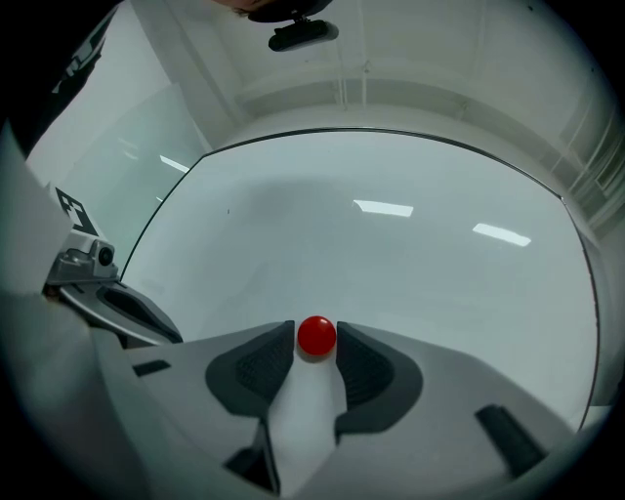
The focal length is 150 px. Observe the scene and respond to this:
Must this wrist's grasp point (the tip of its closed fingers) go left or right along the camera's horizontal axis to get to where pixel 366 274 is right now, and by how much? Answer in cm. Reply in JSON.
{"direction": "right", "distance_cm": 5.4}

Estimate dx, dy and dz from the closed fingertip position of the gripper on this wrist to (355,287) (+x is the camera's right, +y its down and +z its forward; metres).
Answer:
(0.043, -0.020, 0.016)

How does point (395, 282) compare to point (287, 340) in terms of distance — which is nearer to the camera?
point (287, 340)

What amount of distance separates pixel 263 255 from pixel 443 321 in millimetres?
186

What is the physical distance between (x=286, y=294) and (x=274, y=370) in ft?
0.220

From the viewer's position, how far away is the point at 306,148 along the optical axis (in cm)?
25.5

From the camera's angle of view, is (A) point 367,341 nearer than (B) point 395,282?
Yes

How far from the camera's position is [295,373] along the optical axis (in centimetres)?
9.9

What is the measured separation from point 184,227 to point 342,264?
1.000 feet

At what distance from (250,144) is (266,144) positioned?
0.256 feet

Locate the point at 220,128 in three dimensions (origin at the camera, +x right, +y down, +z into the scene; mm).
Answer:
(-1180, -1531, 1347)

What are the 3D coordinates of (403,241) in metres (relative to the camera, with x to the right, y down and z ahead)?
(0.088, -0.008, 0.132)

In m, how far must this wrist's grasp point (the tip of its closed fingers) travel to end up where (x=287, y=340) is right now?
0.020

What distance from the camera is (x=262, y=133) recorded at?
1260mm

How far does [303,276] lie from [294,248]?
33 mm

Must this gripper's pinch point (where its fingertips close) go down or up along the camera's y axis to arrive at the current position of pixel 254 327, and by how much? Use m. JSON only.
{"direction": "down", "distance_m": 0.020}

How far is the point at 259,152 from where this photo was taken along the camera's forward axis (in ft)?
0.978

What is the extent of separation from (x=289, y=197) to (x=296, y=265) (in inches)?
3.96

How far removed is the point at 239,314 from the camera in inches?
5.20

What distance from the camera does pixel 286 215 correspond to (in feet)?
0.587

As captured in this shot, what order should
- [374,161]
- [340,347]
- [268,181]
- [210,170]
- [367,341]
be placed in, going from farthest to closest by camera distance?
[210,170] > [268,181] > [374,161] > [340,347] > [367,341]

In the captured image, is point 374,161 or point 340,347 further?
point 374,161

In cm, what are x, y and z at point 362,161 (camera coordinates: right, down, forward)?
(7.5, -13.7, 20.2)

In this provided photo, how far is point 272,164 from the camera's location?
0.823 feet

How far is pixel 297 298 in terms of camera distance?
129 millimetres

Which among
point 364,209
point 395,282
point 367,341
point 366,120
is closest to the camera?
point 367,341

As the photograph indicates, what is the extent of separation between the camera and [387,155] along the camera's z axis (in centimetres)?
20.0
